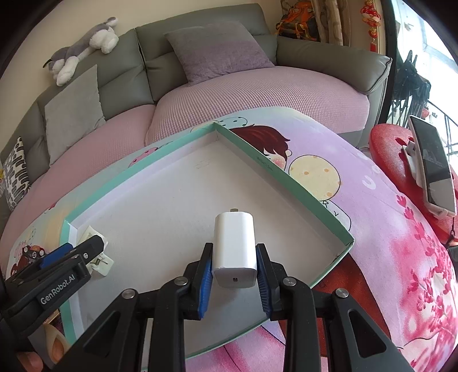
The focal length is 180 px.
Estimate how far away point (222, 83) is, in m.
0.497
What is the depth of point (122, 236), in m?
0.179
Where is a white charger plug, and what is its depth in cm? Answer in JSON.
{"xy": [234, 267], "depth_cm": 9.2}
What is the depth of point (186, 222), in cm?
17.4
